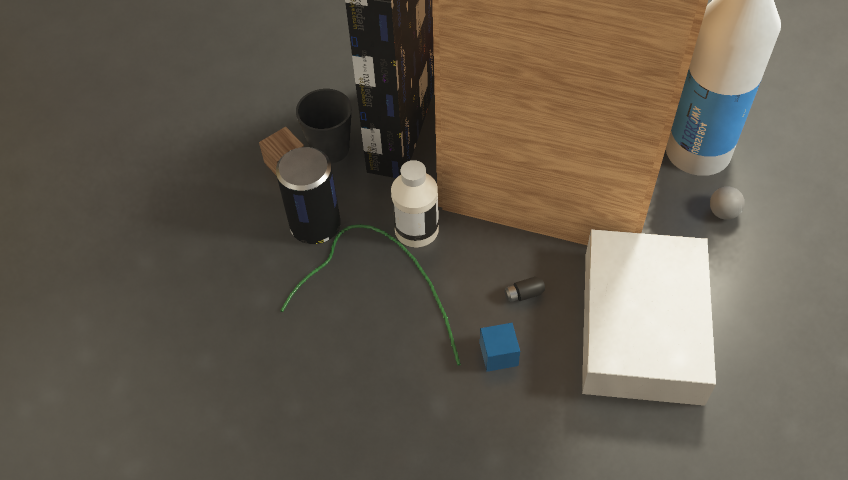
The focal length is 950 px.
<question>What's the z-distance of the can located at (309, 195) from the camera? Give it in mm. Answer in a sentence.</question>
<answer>In camera coordinates, the can located at (309, 195) has a depth of 1119 millimeters.</answer>
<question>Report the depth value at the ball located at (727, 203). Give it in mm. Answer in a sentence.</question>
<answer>Relative to the camera, the ball located at (727, 203) sits at a depth of 1181 millimeters.</answer>
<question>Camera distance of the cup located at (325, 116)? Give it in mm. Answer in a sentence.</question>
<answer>The camera depth at the cup located at (325, 116) is 1281 millimeters.</answer>
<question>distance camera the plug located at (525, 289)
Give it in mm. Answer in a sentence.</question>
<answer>In camera coordinates, the plug located at (525, 289) has a depth of 1136 millimeters.</answer>
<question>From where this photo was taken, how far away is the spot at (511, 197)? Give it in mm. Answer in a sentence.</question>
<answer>The spot at (511, 197) appears at a camera distance of 1165 millimeters.</answer>
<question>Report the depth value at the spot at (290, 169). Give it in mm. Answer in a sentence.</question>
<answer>The distance between the lens and the spot at (290, 169) is 1122 millimeters.</answer>
